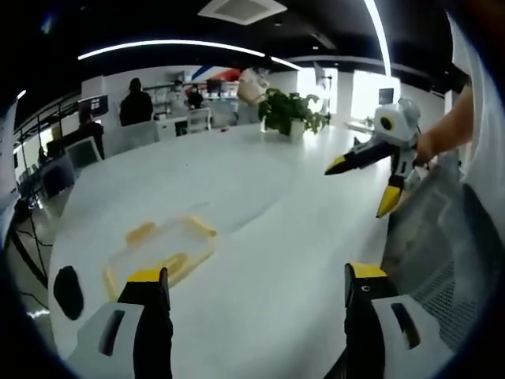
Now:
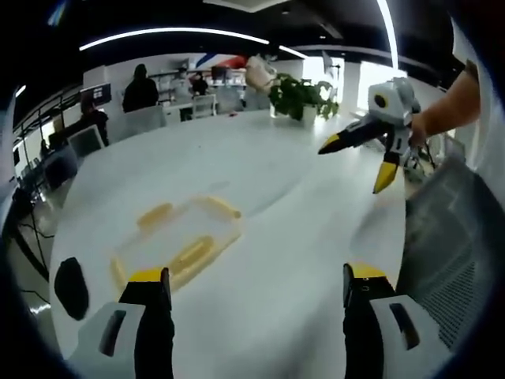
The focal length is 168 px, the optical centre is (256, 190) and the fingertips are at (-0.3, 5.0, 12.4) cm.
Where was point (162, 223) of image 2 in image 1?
[146, 240]
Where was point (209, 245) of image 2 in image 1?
[183, 261]
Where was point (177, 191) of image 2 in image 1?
[165, 207]
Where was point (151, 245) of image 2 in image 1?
[137, 258]
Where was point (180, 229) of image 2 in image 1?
[161, 245]
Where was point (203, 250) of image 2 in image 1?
[176, 266]
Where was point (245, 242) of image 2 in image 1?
[217, 259]
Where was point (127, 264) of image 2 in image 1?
[116, 275]
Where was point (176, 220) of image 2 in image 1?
[158, 238]
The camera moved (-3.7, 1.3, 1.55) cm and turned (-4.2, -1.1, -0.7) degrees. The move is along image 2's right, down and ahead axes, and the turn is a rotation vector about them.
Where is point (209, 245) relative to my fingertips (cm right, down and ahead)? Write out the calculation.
Match in image 1: (183, 261)
Lens distortion: too large to triangulate
Depth: about 17.7 cm
Right of the camera: about -5.3 cm
Down from the camera: about 6.2 cm
From the fingertips = (right, down, depth) - fingertips = (-5.3, 6.2, 17.7) - (-0.3, 5.0, 12.4) = (-5.0, 1.2, 5.3) cm
Is that point where the fingertips would close? no
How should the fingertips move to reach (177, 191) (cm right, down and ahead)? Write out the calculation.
Match in image 1: (165, 207)
Lens distortion: too large to triangulate
Depth: about 30.5 cm
Right of the camera: about -15.7 cm
Down from the camera: about 0.2 cm
From the fingertips = (right, down, depth) - fingertips = (-15.7, 0.2, 30.5) - (-0.3, 5.0, 12.4) = (-15.4, -4.8, 18.1) cm
Is that point where the fingertips would close? no
